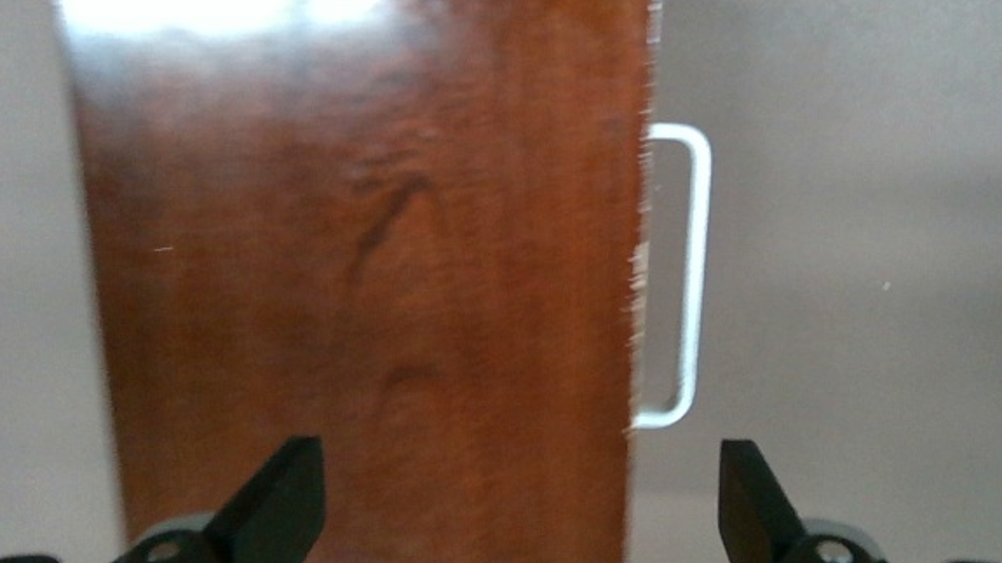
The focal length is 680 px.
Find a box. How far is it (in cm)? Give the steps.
Position in the image: (366, 248)
Edge pixels: (94, 259), (644, 266)
Span in the image = sqrt((644 - 94)^2 + (266 - 259)^2) = 550 px
Real span: about 25.4 cm
Depth = focal length * real span / span in the image = 680 * 25.4 / 550 = 31.4 cm
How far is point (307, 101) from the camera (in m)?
0.29
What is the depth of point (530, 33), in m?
0.28
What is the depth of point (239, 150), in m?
0.30
